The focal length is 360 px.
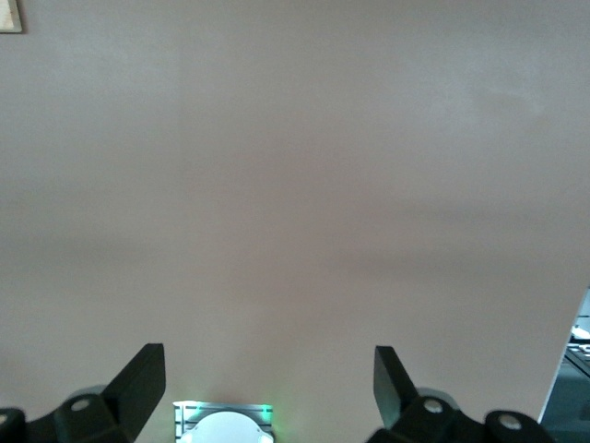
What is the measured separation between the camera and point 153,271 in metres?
0.63

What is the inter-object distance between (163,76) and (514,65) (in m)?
0.54

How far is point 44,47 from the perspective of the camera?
51.5cm

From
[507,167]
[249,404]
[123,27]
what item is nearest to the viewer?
[123,27]

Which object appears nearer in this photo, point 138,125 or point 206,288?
point 138,125

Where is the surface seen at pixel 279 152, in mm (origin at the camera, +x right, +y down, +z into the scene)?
(-28, -113, 574)

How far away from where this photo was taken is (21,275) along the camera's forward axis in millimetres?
618

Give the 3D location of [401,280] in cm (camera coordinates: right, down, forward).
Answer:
(19.0, 10.4, 65.2)

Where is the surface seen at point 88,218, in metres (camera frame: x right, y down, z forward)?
(-0.350, -0.008, 0.593)

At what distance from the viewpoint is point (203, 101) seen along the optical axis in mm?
545

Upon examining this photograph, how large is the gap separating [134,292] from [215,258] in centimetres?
16.2

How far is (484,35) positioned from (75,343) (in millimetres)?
875

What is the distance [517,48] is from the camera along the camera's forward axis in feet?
1.78

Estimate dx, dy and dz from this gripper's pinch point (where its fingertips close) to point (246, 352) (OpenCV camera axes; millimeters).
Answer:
(-87, 188, 520)

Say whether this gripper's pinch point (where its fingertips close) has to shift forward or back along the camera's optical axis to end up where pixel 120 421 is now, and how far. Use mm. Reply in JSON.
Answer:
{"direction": "back", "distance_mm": 50}

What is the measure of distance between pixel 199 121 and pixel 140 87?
0.10m

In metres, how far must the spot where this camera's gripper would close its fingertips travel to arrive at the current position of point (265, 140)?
0.45

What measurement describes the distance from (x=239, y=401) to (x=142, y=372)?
2.202ft

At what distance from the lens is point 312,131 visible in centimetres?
56.6

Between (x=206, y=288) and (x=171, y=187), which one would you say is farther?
(x=206, y=288)

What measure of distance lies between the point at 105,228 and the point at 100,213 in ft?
0.09

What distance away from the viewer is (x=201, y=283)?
2.090 feet

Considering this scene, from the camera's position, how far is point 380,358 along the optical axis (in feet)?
0.45

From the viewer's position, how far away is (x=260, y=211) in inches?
23.70

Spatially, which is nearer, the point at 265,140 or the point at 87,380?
the point at 265,140

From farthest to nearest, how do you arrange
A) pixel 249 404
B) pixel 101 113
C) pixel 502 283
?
pixel 249 404
pixel 502 283
pixel 101 113

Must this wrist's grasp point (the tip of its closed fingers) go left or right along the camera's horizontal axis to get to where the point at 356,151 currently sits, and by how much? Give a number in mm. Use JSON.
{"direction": "right", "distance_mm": 106}
